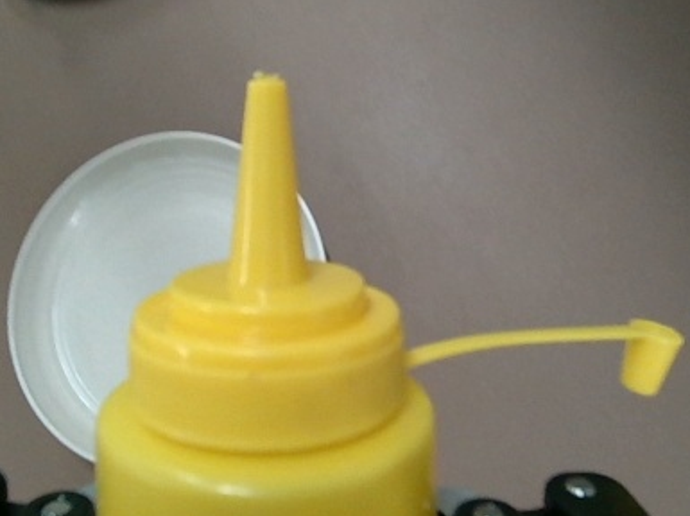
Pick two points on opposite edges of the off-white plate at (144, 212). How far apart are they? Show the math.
Actual size ≈ 18.4 cm
Opposite edges: (27, 394), (200, 132)
Size in the image = √((200 - 27)² + (394 - 132)²) = 314 px
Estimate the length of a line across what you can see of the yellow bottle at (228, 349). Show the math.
Actual size ≈ 3.8 cm
Opposite edges: (129, 349), (404, 349)
Size in the image = 404 - 129 = 275 px
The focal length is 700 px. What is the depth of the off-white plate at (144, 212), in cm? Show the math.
Depth = focal length · actual size / size in the image = 700 · 18.4 / 314 = 41.0 cm
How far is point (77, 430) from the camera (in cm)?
39.3
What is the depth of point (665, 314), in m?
0.367
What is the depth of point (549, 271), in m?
0.385
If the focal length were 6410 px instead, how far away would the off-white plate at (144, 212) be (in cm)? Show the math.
Depth = focal length · actual size / size in the image = 6410 · 18.4 / 314 = 375.6 cm
